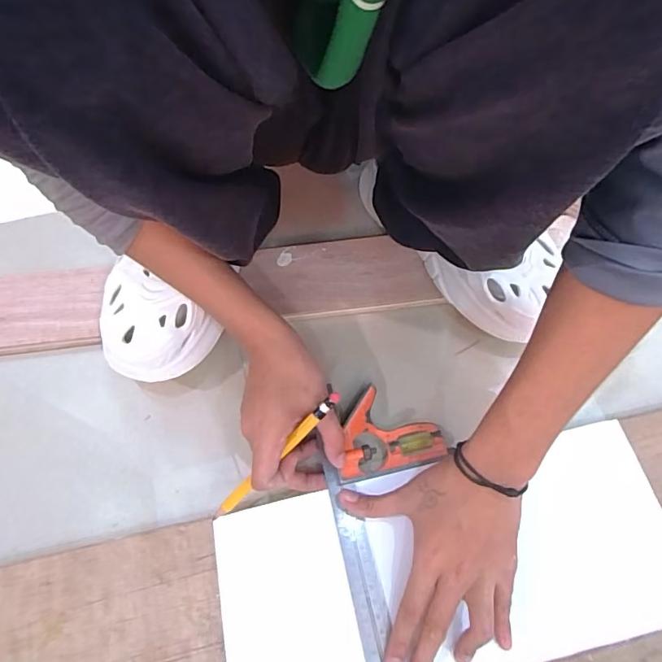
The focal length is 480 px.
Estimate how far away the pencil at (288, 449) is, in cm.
38.9
